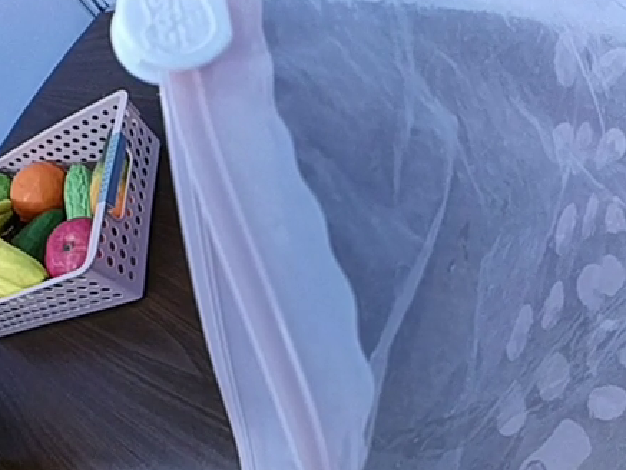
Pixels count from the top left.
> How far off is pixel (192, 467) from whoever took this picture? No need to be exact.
341 mm
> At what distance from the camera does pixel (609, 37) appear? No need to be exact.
343 mm
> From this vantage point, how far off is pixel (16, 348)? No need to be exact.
479 mm
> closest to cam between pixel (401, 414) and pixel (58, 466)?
pixel (401, 414)
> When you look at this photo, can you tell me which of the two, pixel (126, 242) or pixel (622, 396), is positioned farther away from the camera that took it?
pixel (126, 242)
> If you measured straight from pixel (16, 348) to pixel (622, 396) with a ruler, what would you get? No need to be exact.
583 mm
